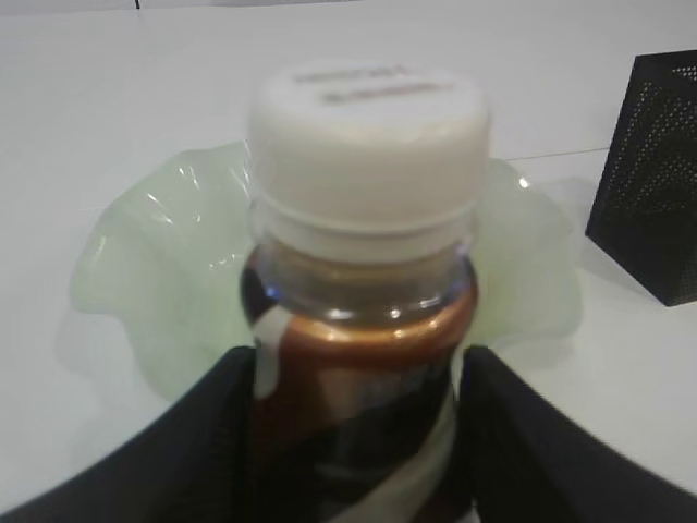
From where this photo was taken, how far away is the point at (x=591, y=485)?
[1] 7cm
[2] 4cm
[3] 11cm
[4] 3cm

[1]

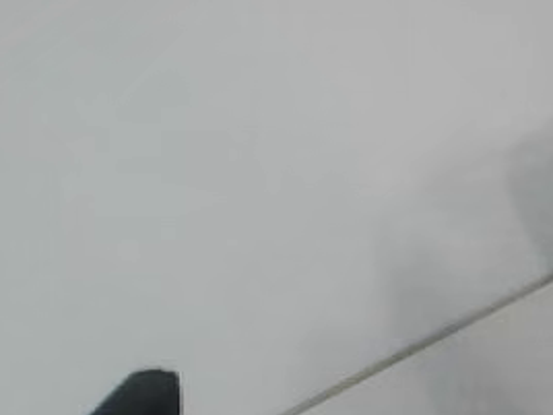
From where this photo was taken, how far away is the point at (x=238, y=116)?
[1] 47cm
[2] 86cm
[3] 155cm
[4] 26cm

[1]

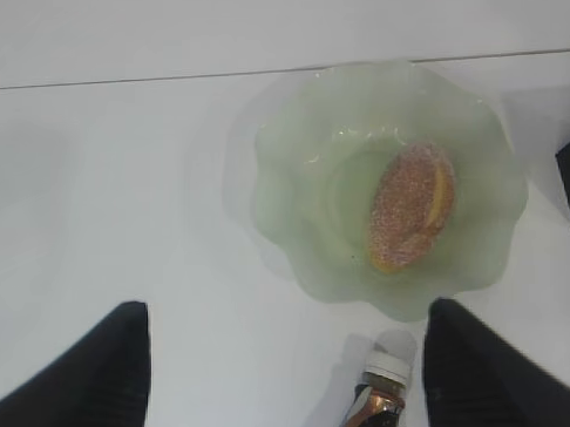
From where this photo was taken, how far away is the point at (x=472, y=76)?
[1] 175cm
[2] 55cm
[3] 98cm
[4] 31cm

[2]

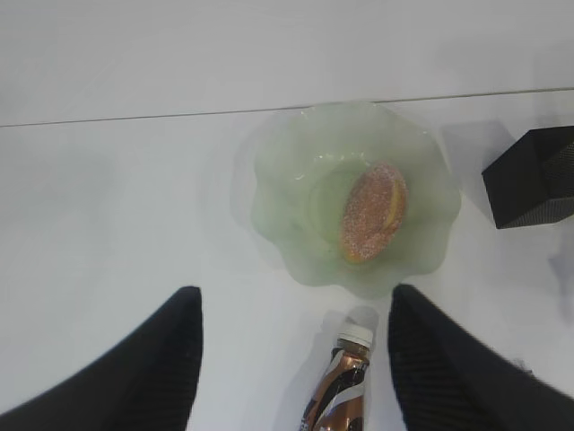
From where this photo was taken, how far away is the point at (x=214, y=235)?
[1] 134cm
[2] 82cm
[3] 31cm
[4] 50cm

[4]

